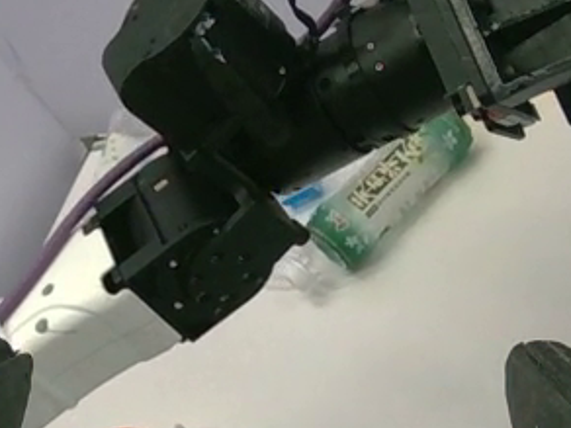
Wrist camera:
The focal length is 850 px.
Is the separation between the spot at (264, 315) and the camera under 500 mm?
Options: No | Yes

No

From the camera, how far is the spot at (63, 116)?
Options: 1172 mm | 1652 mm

1172 mm

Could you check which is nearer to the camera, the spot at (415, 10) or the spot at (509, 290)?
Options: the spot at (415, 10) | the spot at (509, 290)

the spot at (415, 10)

